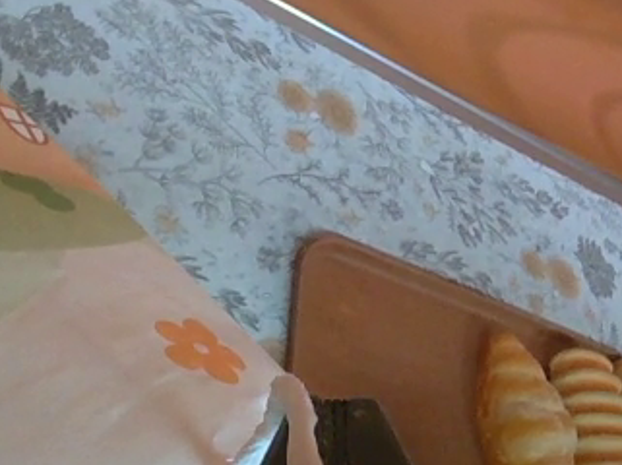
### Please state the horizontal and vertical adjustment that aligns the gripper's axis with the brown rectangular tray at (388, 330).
Move the gripper 4.2 centimeters to the right and 25.1 centimeters down.

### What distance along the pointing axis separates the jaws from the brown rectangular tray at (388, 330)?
I'd say 34.1 centimeters.

